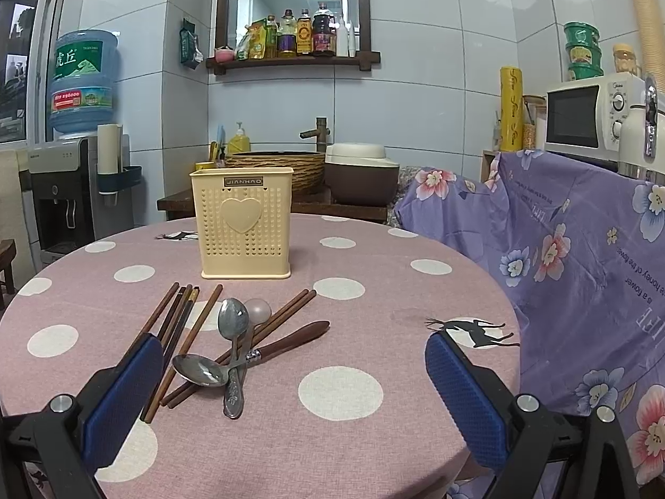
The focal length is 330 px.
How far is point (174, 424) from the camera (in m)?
0.211
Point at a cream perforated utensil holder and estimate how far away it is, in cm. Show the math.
Position in the image: (241, 206)
Opposite edges: (241, 168), (241, 278)
Size in the image = 278 − 168 = 110 px
Actual size ≈ 16.0 cm
Distance = focal length × actual size ÷ size in the image = 330 × 16.0 ÷ 110 = 48.0 cm
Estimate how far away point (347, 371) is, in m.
0.281
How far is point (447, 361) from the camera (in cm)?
9.0
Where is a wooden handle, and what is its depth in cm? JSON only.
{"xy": [312, 330], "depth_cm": 33.1}
